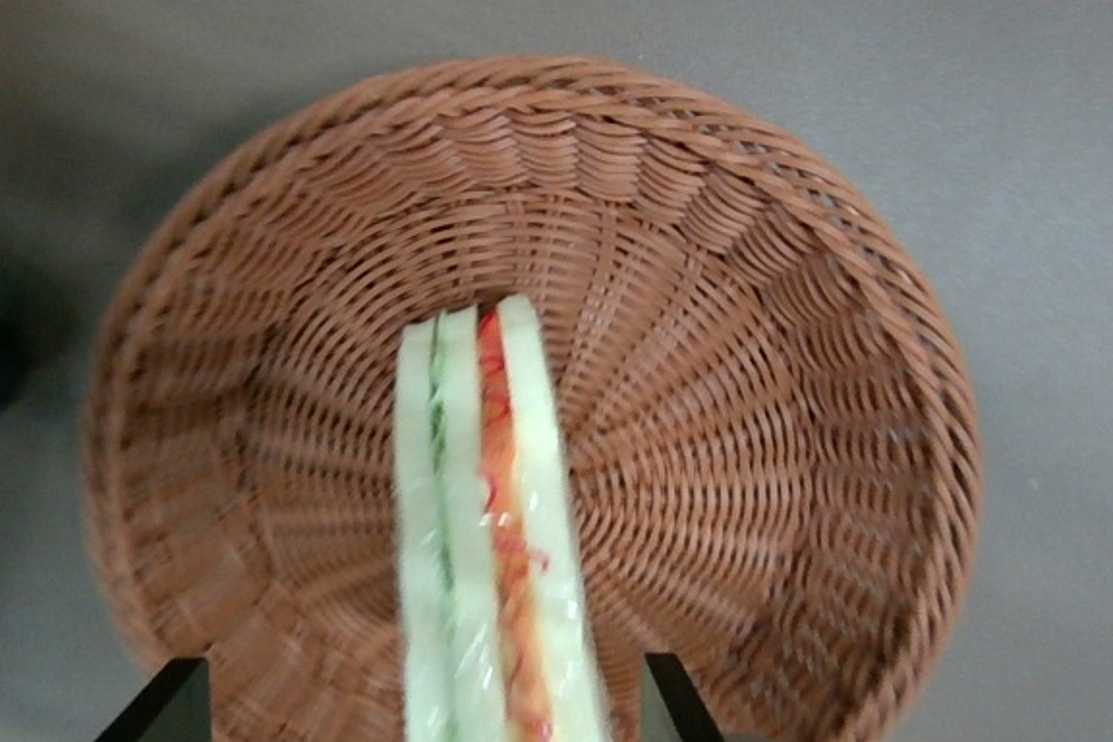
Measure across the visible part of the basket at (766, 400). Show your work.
Actual size ≈ 28.0 cm
Edges: (85, 438), (976, 438)
Size in pixels = 976 − 85 = 891 px
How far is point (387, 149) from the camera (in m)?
0.23
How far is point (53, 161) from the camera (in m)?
0.27
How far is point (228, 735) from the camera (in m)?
0.27
